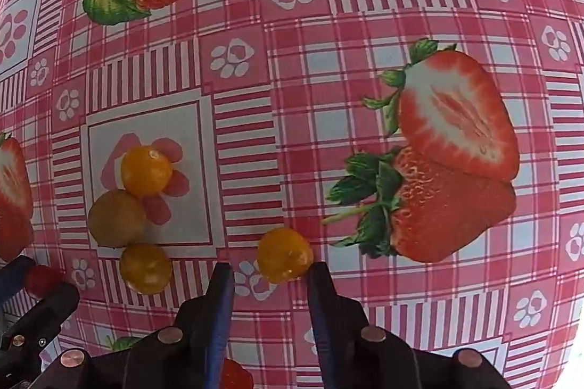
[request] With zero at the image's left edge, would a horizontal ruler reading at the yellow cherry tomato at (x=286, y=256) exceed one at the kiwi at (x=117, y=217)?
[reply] yes
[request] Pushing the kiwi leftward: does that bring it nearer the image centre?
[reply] no
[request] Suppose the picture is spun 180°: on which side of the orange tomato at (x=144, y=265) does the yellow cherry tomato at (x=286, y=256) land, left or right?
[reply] left
